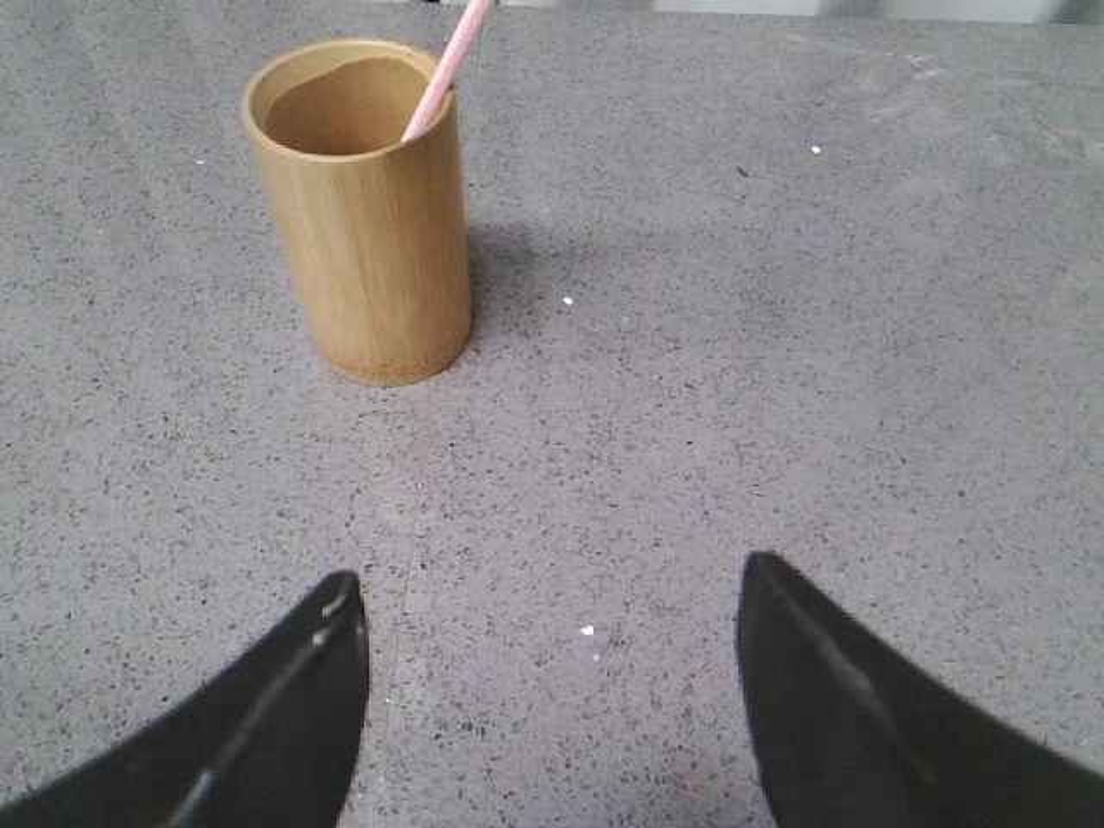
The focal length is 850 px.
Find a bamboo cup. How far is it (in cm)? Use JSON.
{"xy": [366, 206], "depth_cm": 31.4}
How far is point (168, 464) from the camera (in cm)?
37.2
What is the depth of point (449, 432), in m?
0.386
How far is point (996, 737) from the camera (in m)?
0.072
